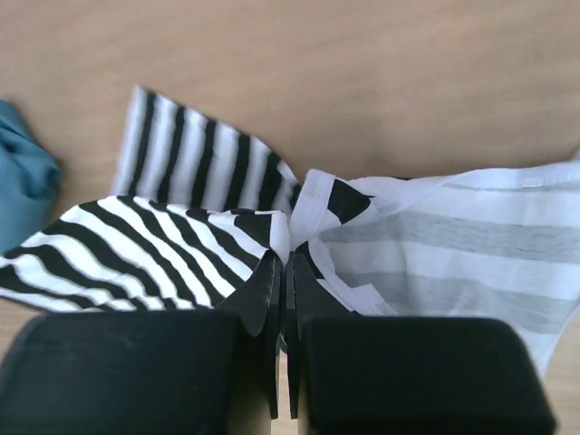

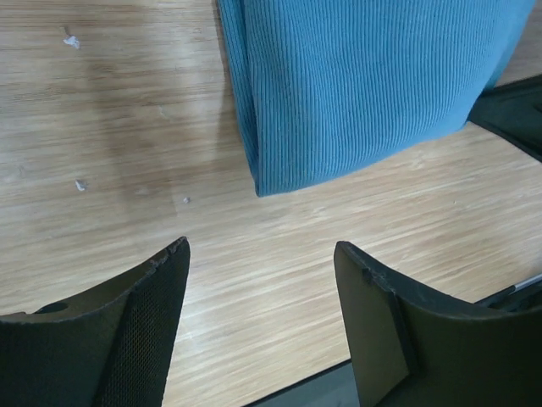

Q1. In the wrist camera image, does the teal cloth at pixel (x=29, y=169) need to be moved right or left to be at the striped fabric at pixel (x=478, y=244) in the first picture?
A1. Right.

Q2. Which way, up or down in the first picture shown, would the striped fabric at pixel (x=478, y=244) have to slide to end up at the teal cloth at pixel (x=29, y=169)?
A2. Up.

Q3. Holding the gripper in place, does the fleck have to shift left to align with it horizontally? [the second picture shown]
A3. No.

